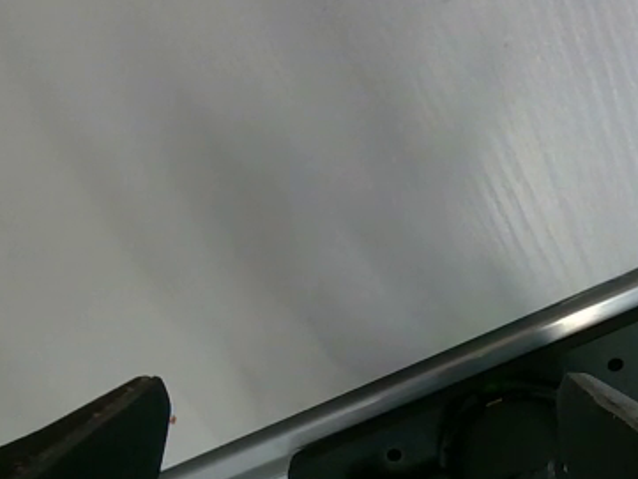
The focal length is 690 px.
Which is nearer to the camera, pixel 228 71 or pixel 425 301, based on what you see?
pixel 228 71

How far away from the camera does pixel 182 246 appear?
28.4cm

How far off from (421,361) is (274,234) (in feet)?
0.271

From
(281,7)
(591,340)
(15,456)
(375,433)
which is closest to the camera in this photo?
(15,456)

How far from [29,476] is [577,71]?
223 millimetres

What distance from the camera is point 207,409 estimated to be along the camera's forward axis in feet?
1.010

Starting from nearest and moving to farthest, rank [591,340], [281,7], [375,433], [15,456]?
[15,456] → [281,7] → [591,340] → [375,433]

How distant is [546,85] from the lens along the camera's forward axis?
0.820 ft

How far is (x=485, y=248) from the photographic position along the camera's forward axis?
0.890 feet

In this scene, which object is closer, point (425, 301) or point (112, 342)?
point (425, 301)

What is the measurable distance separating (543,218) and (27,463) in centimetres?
21.6

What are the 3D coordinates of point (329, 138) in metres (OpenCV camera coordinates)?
(0.004, -0.037, 0.264)

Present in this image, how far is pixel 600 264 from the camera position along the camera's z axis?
26.9cm

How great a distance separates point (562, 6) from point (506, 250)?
90mm

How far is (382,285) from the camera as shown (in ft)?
0.921

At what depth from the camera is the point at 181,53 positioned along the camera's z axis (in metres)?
0.260

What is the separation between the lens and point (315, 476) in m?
0.306

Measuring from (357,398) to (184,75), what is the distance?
15.0cm

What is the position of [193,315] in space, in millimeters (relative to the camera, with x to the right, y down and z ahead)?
(-53, 32, 294)

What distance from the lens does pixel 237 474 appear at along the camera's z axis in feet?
1.043

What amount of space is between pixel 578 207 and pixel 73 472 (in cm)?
21.6

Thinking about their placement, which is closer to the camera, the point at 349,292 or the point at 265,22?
the point at 265,22

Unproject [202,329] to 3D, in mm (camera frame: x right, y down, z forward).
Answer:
(-49, 39, 295)
